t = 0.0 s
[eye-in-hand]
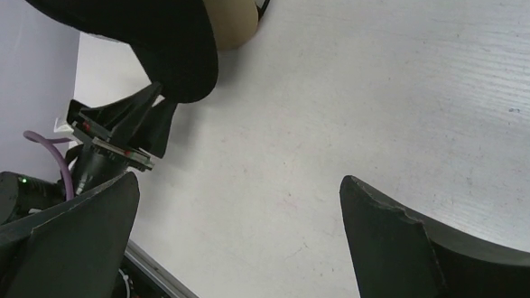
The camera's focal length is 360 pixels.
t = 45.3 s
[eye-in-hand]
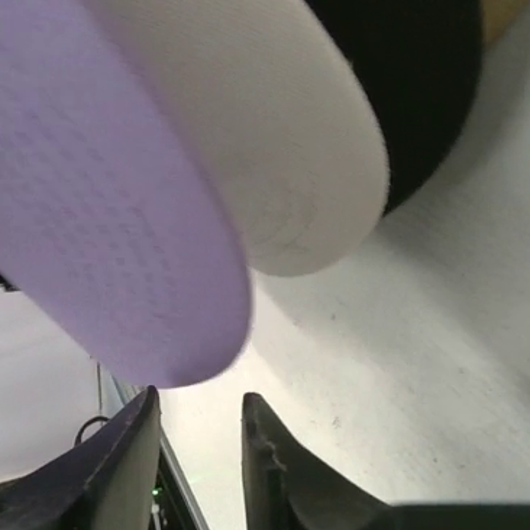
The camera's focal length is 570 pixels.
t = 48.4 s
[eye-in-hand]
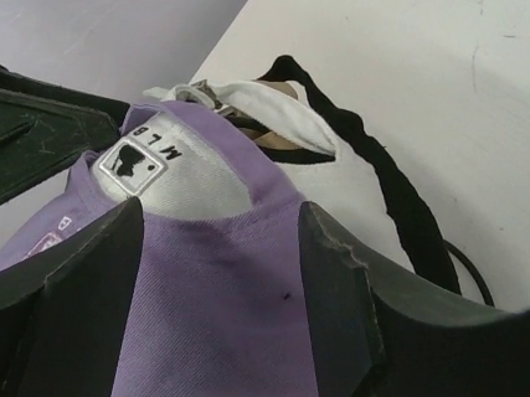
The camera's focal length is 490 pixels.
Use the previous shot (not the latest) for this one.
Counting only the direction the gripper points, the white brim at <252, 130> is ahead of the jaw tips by 2 cm.
